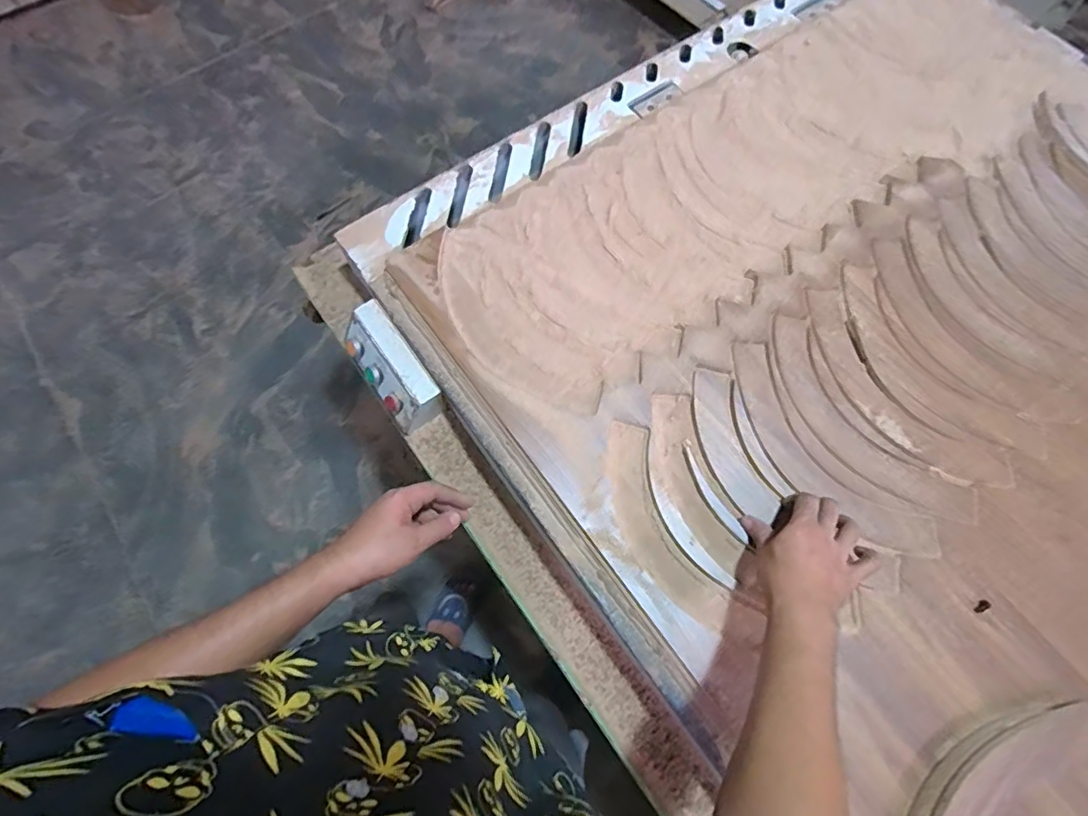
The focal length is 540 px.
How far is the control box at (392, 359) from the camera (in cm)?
80.7
